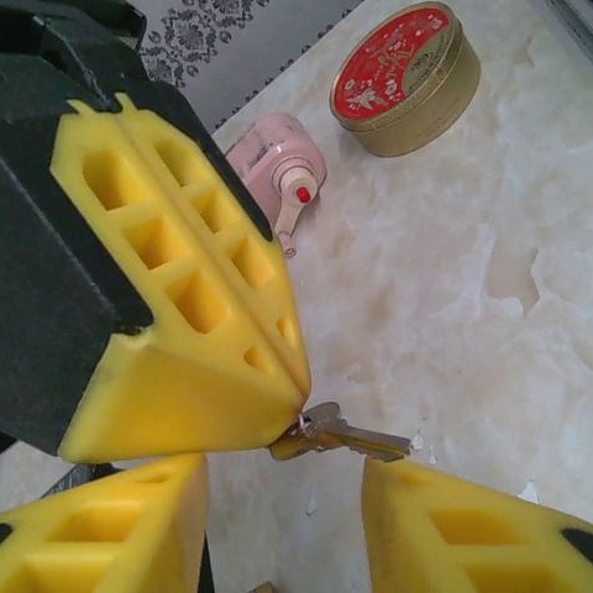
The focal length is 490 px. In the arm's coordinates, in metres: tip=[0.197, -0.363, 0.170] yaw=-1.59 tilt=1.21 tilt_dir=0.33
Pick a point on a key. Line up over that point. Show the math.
Key: pixel (320, 429)
Where the gripper would land: (285, 477)
Offset right in the picture ≈ 0.012 m
Offset up in the picture ≈ 0.005 m
Picture right, in the arm's axes = (cos(yaw), sin(yaw)) = (cos(-1.59), sin(-1.59)) = (-0.019, -1.000)
Picture up, in the arm's axes = (-sin(yaw), cos(yaw)) = (1.000, -0.019)
Move = offset right * picture right + offset up * picture up = 0.012 * (-0.019, -1.000) + 0.005 * (1.000, -0.019) = (0.005, -0.012) m
Goal = tip + move = (0.197, -0.363) + (0.005, -0.012) = (0.202, -0.375) m
Length of the move = sqrt(0.005^2 + (-0.012)^2) = 0.013 m
Already lined up (within 0.02 m)? 0.013 < 0.02, so yes
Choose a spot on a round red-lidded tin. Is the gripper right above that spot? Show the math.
Round red-lidded tin: pixel (408, 79)
Where the gripper would land: (285, 477)
Offset right in the picture ≈ 0.008 m
Offset up in the picture ≈ 0.266 m
Picture right, in the arm's axes = (cos(yaw), sin(yaw)) = (cos(-1.59), sin(-1.59)) = (-0.019, -1.000)
Picture up, in the arm's axes = (-sin(yaw), cos(yaw)) = (1.000, -0.019)
Move = offset right * picture right + offset up * picture up = 0.008 * (-0.019, -1.000) + 0.266 * (1.000, -0.019) = (0.266, -0.013) m
Goal = tip + move = (0.197, -0.363) + (0.266, -0.013) = (0.463, -0.376) m
Length of the move = sqrt(0.266^2 + (-0.013)^2) = 0.266 m
Lined up (within 0.02 m)? 0.266 >= 0.02, so no
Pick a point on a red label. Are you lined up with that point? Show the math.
Red label: pixel (370, 87)
Where the gripper would land: (285, 477)
Offset right in the picture ≈ -0.018 m (measured in the arm's xy plane; from this camera angle, the point appears right of the landing spot)
Offset up in the picture ≈ 0.286 m
Picture right, in the arm's axes = (cos(yaw), sin(yaw)) = (cos(-1.59), sin(-1.59)) = (-0.019, -1.000)
Picture up, in the arm's axes = (-sin(yaw), cos(yaw)) = (1.000, -0.019)
Move = offset right * picture right + offset up * picture up = -0.018 * (-0.019, -1.000) + 0.286 * (1.000, -0.019) = (0.286, 0.013) m
Goal = tip + move = (0.197, -0.363) + (0.286, 0.013) = (0.483, -0.350) m
Length of the move = sqrt(0.286^2 + 0.013^2) = 0.286 m
Lined up (within 0.02 m)? 0.286 >= 0.02, so no
